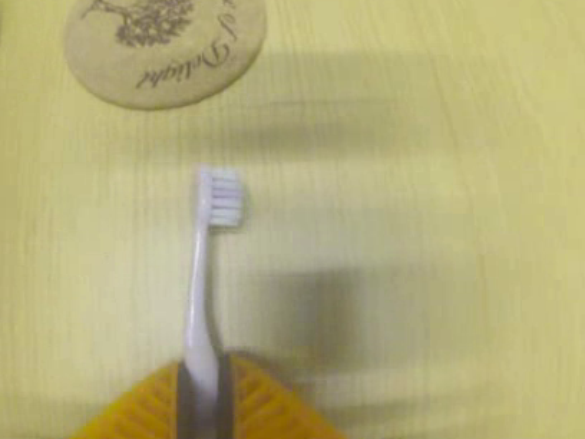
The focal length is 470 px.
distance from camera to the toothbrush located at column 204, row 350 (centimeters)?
Around 14.2 centimeters.
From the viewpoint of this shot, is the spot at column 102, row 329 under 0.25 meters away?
Yes.
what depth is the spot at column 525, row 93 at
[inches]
Around 7.3 inches.
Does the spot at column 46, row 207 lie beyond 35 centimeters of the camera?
No.
